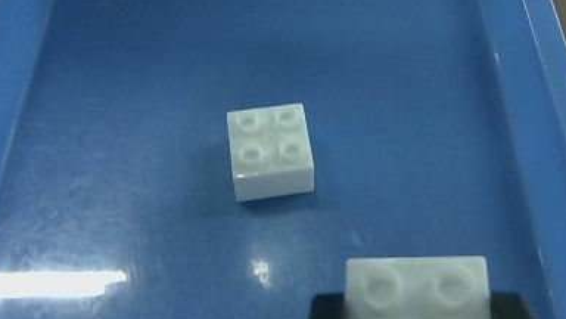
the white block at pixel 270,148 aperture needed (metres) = 0.032
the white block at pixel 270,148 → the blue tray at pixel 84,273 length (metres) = 0.083
